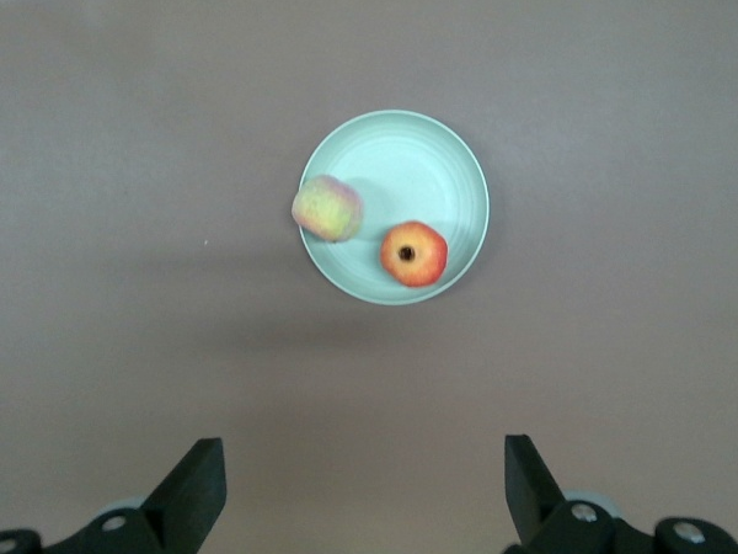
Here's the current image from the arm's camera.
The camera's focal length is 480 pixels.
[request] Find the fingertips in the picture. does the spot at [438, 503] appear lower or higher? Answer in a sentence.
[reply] In the picture, the spot at [438, 503] appears lower than the fingertips.
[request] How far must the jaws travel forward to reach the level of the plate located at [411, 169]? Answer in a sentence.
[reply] Ignoring sideways offset, the plate located at [411, 169] is ahead of the fingertips along the gripper's pointing direction by 41.5 cm.
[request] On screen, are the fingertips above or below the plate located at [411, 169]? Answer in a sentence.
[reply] The fingertips appear below the plate located at [411, 169] in the photo.
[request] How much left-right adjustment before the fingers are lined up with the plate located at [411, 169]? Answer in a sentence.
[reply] The lateral move that lines the hand up with the plate located at [411, 169] is 3.2 cm to the right.
